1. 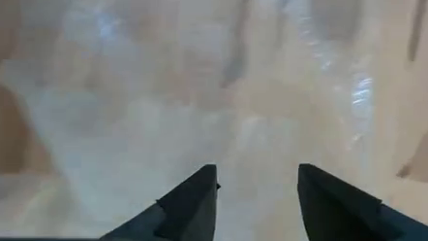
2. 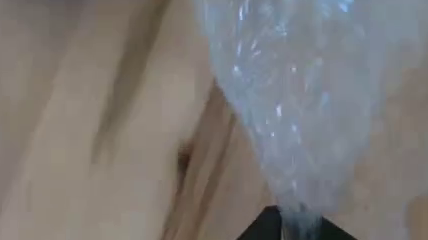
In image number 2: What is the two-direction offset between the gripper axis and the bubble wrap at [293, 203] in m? The alignment correction needed for the bubble wrap at [293, 203] in the gripper's frame is 0.002 m to the right and 0.005 m up.
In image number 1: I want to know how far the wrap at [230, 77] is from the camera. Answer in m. The camera sees the wrap at [230, 77] at a depth of 0.270 m.
